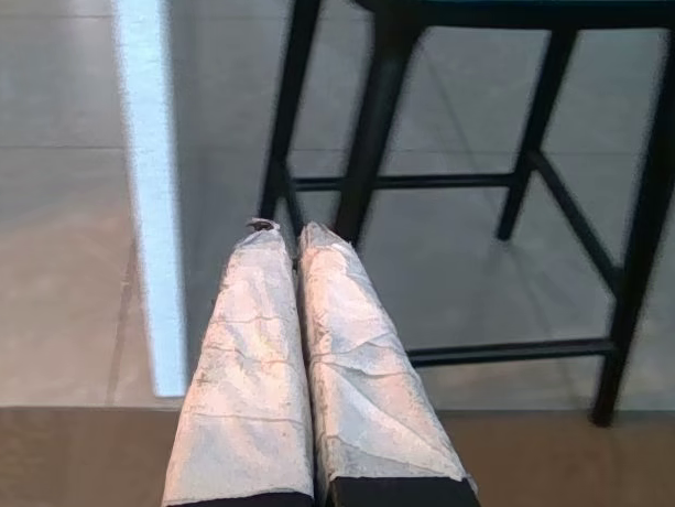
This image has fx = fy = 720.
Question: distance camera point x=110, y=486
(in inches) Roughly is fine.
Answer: It's 31 inches away.

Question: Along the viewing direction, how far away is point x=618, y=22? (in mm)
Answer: About 587 millimetres.

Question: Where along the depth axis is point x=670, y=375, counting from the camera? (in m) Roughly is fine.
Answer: I'd say 1.05 metres.

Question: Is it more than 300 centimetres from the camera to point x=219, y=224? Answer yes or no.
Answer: no

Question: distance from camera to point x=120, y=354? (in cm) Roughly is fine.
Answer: Looks like 95 centimetres.

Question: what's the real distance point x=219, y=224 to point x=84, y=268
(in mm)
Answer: Roughly 240 millimetres.

